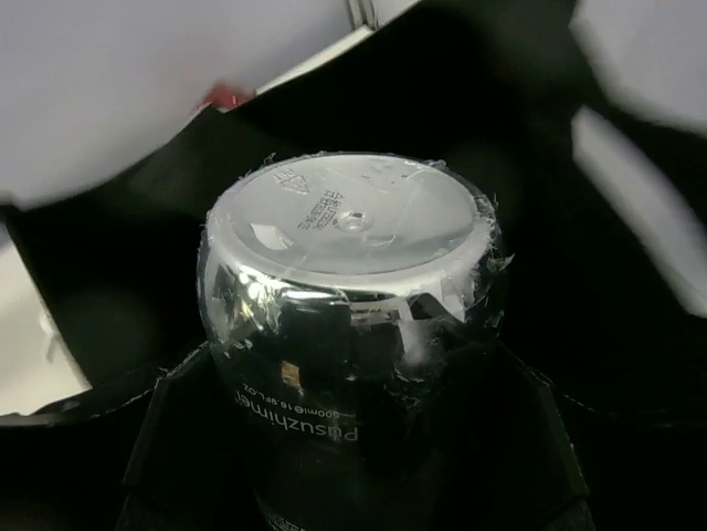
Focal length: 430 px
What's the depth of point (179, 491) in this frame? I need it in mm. 65 mm
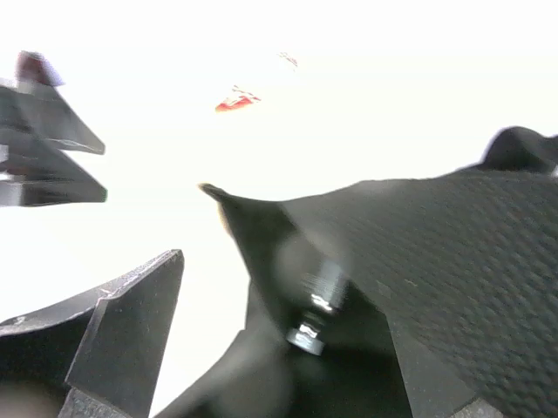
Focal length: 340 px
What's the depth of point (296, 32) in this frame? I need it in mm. 643 mm
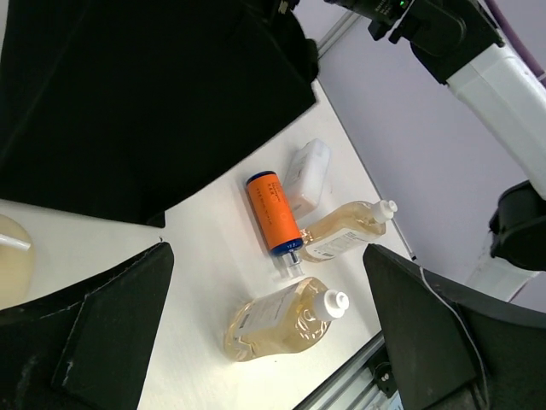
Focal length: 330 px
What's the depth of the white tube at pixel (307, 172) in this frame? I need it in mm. 590 mm
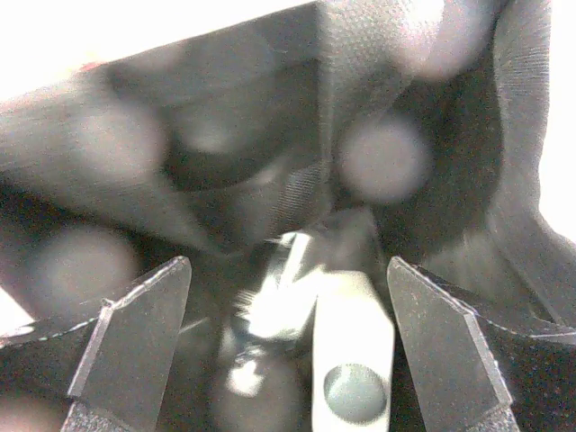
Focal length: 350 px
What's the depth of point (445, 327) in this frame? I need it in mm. 94 mm
